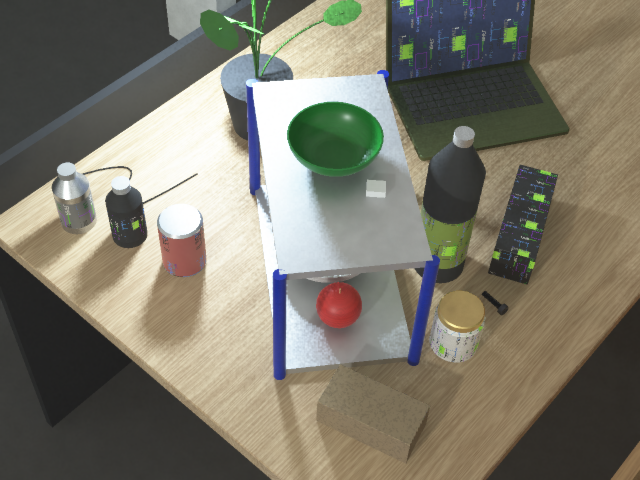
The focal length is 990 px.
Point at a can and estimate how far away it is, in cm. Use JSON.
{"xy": [182, 240], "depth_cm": 157.8}
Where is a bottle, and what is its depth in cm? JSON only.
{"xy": [73, 200], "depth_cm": 164.2}
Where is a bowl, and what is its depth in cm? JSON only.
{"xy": [335, 138], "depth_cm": 150.4}
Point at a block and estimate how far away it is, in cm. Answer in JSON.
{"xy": [376, 188], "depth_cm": 143.2}
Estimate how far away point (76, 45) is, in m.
3.097
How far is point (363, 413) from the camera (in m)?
1.441
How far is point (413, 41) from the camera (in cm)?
191.4
